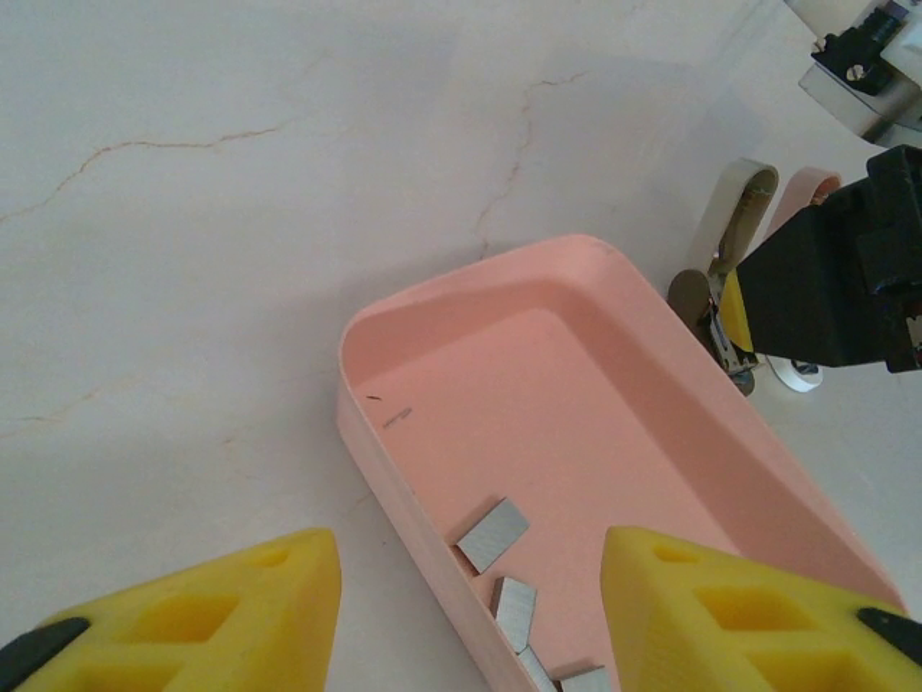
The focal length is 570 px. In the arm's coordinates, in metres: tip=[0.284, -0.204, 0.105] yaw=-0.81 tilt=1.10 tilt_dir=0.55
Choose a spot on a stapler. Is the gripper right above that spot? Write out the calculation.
Stapler: pixel (742, 216)
Going straight down, the gripper lands at: (353, 634)
Error right in the picture ≈ 0.153 m
Error up in the picture ≈ 0.175 m
Picture right, in the arm's axes = (cos(yaw), sin(yaw)) = (cos(-0.81), sin(-0.81)) = (0.689, -0.724)
Picture up, in the arm's axes = (-sin(yaw), cos(yaw)) = (0.724, 0.689)
Move = error right × picture right + error up × picture up = 0.153 × (0.689, -0.724) + 0.175 × (0.724, 0.689) = (0.232, 0.010) m
New position = tip + move = (0.284, -0.204) + (0.232, 0.010) = (0.516, -0.194) m
Length of the move = √(0.232² + 0.010²) = 0.232 m
Lined up (within 0.02 m)? 0.232 ≥ 0.02, so no
